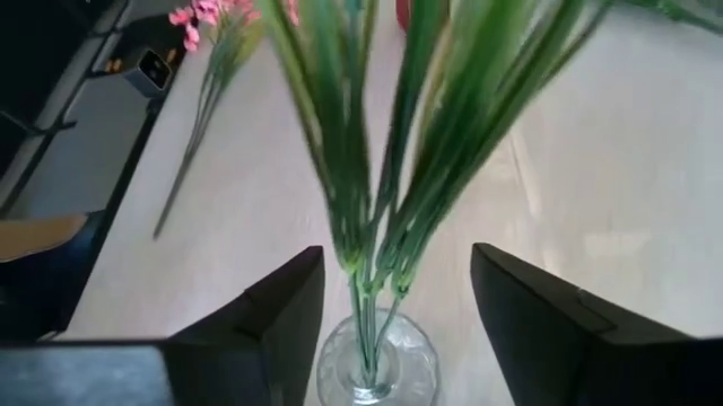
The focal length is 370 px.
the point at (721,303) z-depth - 0.232m
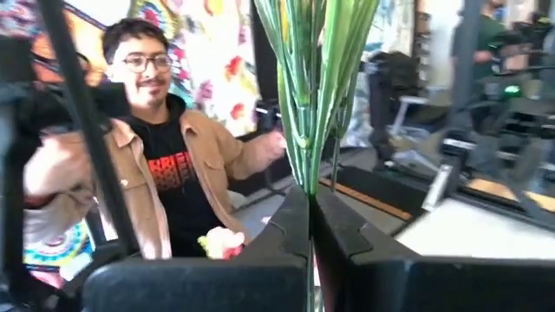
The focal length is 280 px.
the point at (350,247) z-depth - 0.062m
